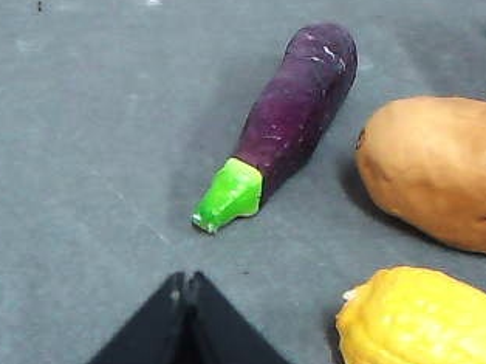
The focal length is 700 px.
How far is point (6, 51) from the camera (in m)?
0.422
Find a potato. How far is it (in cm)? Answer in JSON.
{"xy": [477, 174], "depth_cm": 27.1}
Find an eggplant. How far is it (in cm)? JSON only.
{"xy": [288, 116], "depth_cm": 32.0}
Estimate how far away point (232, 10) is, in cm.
49.3
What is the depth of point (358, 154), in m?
0.303
